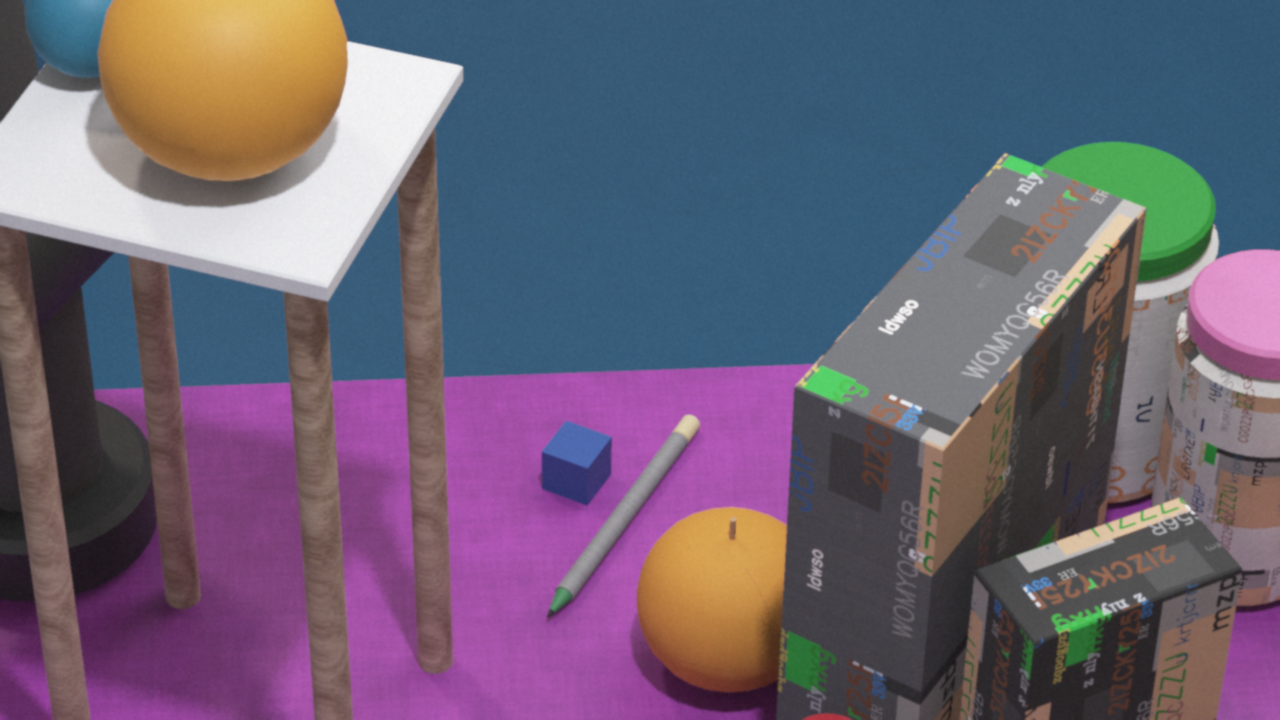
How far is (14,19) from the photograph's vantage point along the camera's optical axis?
52.55 inches

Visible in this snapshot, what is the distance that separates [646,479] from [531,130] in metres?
1.261

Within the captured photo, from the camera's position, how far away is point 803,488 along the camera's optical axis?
4.234ft

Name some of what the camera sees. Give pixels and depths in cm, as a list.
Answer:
- cube (576, 462): 151.5 cm

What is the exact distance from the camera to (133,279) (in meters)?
1.364

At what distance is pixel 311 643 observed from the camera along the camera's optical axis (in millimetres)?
1309

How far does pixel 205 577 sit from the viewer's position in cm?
149.3

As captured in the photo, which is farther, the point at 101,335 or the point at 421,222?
the point at 101,335

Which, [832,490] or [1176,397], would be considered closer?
[832,490]

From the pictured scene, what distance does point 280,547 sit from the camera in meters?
1.506

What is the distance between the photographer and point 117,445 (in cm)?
150.0

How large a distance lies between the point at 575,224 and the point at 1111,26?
49.0cm

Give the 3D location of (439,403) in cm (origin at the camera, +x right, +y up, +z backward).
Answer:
(-7.5, -1.6, -135.9)

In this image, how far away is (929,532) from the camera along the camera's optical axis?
1.267 m

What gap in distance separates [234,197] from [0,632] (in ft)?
1.079

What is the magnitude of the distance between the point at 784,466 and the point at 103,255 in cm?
31.3

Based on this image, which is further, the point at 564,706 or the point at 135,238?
the point at 564,706

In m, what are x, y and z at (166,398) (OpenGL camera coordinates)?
(-0.183, -0.015, -1.402)
